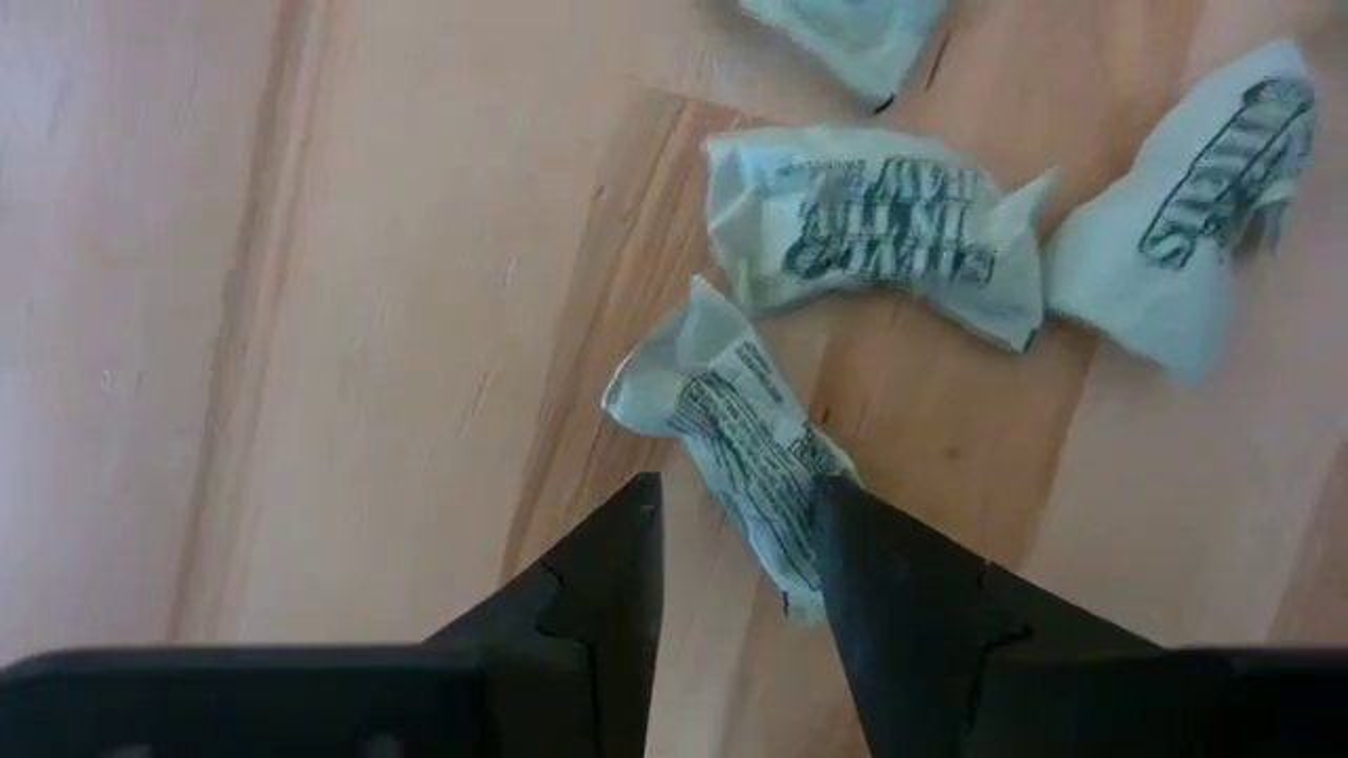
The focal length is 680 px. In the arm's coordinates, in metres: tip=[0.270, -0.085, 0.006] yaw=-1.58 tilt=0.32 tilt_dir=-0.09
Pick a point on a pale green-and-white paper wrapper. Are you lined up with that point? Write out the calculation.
Pale green-and-white paper wrapper: pixel (849, 209)
Going straight down, the gripper lands at: (743, 504)
Error right in the picture: about 0.017 m
Error up in the picture: about 0.046 m
Picture right, in the arm's axes = (cos(yaw), sin(yaw)) = (cos(-1.58), sin(-1.58)) = (-0.009, -1.000)
Picture up, in the arm's axes = (-sin(yaw), cos(yaw)) = (1.000, -0.009)
Move = error right * picture right + error up * picture up = 0.017 * (-0.009, -1.000) + 0.046 * (1.000, -0.009) = (0.046, -0.017) m
New position = tip + move = (0.270, -0.085) + (0.046, -0.017) = (0.316, -0.102) m
Length of the move = sqrt(0.046^2 + (-0.017)^2) = 0.049 m
Lined up (within 0.02 m)? 0.049 >= 0.02, so no
